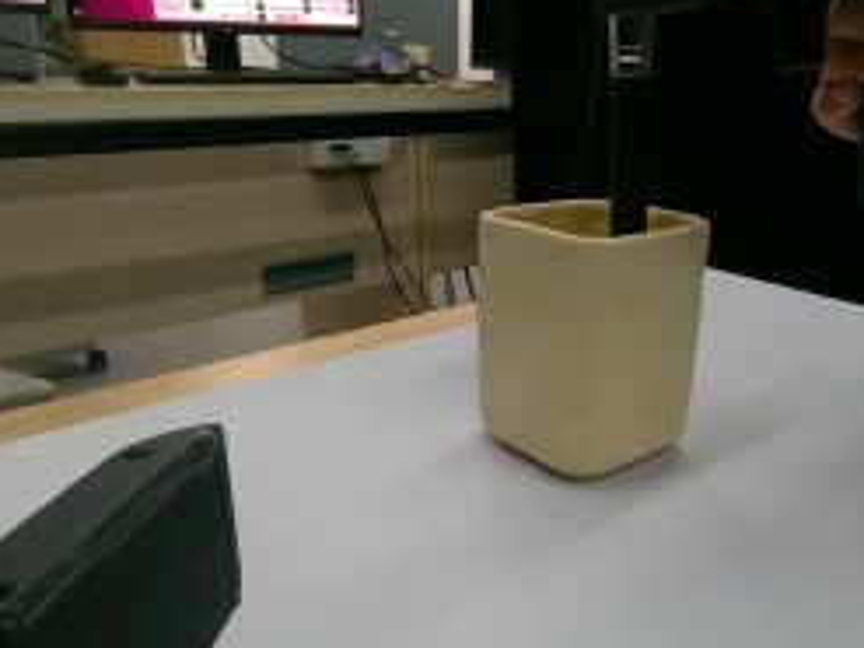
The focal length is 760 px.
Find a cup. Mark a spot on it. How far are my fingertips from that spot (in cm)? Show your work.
Where the fingertips would meet: pixel (573, 457), depth ~ 11.4 cm
Cup: pixel (592, 295), depth ~ 29.9 cm
Forward = object depth - fingertip depth = 29.9 - 11.4 = 18.5 cm
Right of the fingertips ~ 2.4 cm
Down from the fingertips ~ -5.1 cm
Distance = sqrt(forward**2 + right**2 + down**2) = sqrt(18.5**2 + 2.4**2 + (-5.1)**2) = 19.3 cm
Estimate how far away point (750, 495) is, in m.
0.33
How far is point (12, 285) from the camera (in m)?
1.25
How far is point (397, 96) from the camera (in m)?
1.34
